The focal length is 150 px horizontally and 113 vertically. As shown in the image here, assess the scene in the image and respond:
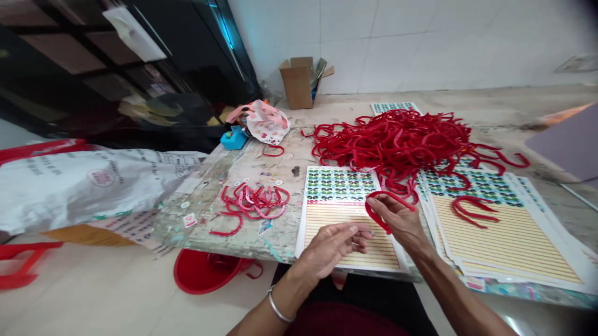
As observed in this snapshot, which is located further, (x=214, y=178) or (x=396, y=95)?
(x=396, y=95)

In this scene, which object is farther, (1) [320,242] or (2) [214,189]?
(2) [214,189]

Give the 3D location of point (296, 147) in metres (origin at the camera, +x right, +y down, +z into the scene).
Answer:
(-0.027, -0.108, 0.627)

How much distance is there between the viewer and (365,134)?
474 mm

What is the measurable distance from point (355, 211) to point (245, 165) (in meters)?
0.441

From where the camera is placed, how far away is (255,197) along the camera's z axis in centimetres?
43.3

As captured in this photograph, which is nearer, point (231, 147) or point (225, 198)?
point (225, 198)

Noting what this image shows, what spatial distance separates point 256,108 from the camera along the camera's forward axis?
0.649m

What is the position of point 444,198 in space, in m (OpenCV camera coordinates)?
(0.390, 0.115, 0.403)

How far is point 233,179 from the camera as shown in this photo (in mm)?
524

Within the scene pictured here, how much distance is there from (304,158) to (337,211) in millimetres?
287

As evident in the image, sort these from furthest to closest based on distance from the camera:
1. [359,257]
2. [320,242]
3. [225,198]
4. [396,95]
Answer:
1. [396,95]
2. [225,198]
3. [359,257]
4. [320,242]

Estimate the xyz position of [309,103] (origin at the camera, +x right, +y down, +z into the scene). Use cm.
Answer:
(4.4, -49.3, 86.2)

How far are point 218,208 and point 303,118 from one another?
2.308 feet

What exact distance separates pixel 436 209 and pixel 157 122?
123.4 cm

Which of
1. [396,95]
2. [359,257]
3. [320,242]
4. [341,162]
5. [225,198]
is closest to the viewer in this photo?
[320,242]

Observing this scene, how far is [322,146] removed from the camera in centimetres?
57.8

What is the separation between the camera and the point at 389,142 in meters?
0.438

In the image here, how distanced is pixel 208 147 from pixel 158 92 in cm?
334.5

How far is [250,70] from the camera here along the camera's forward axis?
0.891m

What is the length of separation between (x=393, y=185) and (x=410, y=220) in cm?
20.7

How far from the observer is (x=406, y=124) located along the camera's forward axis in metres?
0.516

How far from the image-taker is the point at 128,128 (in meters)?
1.023
